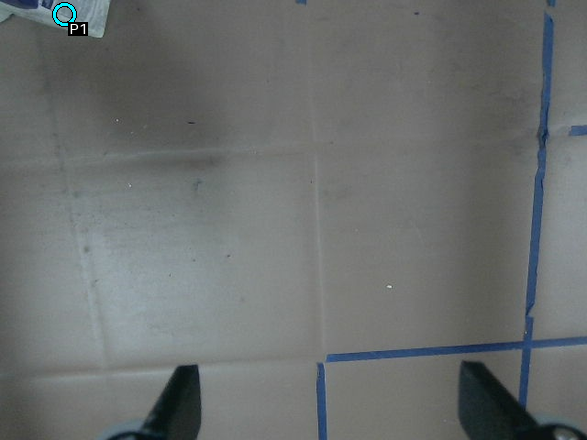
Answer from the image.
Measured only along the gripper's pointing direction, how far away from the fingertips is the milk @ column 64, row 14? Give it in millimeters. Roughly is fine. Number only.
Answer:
200
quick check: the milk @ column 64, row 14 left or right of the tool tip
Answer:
left
